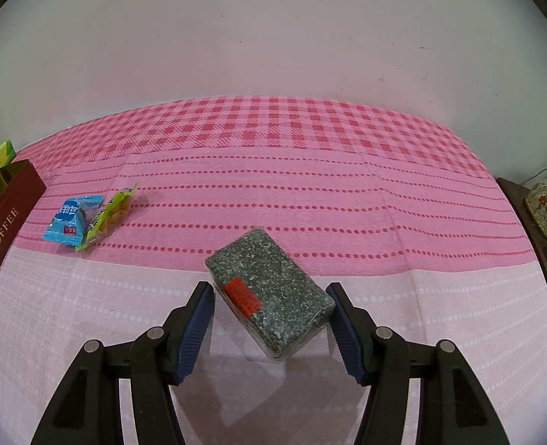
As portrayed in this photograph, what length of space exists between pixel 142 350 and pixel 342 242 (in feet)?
0.42

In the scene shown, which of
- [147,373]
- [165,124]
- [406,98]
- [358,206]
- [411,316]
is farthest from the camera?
[406,98]

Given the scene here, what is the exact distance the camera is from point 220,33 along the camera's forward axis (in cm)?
23.8

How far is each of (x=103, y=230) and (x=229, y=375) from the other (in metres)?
0.14

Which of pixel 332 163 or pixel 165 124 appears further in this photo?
pixel 165 124

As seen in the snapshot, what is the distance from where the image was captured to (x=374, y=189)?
18.3cm

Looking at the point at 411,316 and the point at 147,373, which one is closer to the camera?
the point at 147,373

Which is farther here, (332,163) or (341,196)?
(332,163)

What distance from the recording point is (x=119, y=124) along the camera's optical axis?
27.9cm

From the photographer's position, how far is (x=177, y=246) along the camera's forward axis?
0.468 ft

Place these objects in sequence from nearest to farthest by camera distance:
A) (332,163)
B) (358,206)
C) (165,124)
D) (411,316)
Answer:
(411,316) < (358,206) < (332,163) < (165,124)

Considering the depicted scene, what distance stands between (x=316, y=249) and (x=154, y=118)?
287mm

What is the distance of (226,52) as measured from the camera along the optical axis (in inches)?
10.30

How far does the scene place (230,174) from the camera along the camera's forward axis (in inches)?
7.47

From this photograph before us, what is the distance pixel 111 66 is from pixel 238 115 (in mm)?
260

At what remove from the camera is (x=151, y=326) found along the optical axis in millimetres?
108

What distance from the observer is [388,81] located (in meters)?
0.28

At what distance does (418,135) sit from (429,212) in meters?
0.17

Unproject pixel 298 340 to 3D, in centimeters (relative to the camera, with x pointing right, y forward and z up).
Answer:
(1.1, 9.1, -5.1)

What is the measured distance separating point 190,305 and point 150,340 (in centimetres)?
2.6

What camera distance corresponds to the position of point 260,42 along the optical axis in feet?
0.82

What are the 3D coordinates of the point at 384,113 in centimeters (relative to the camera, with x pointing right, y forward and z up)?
(16.9, 29.7, 16.6)

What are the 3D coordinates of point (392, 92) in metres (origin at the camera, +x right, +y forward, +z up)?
(0.186, 0.288, 0.204)
